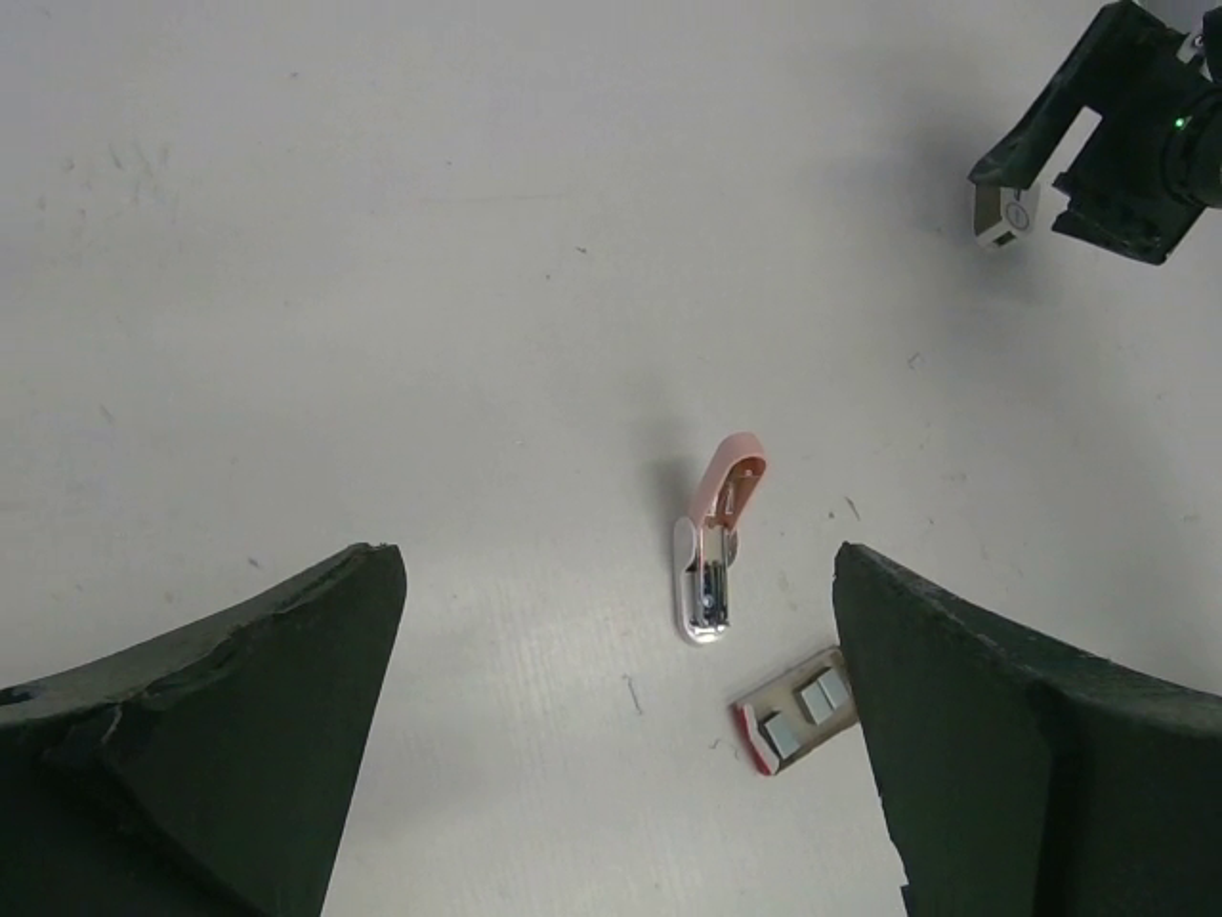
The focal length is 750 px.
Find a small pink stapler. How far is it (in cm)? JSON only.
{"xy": [707, 533], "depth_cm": 38.3}
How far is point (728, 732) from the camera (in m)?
0.381
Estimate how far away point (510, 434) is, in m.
0.383
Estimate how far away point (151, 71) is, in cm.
36.9
